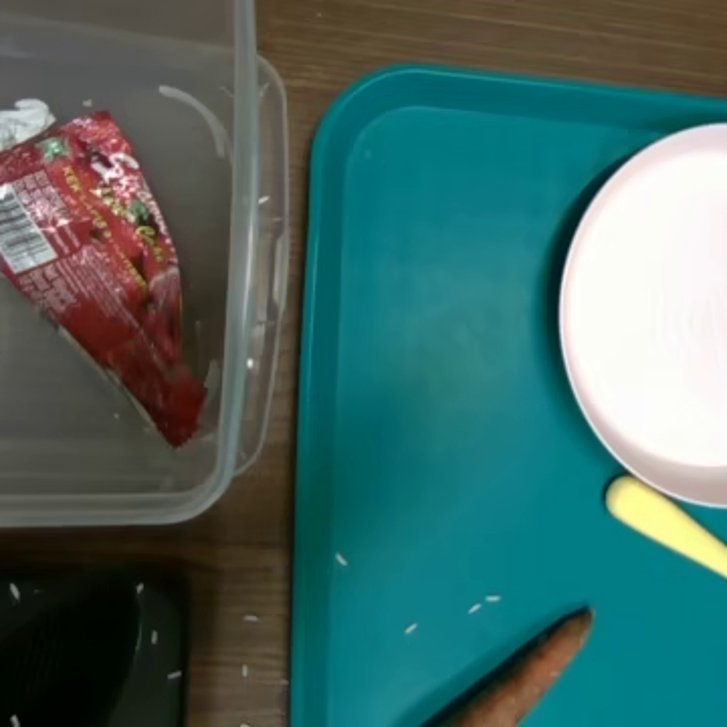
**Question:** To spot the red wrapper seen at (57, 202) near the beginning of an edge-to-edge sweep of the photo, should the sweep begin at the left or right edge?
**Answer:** left

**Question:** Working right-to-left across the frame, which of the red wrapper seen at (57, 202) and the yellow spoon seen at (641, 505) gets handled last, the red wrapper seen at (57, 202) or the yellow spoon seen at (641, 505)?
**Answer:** the red wrapper

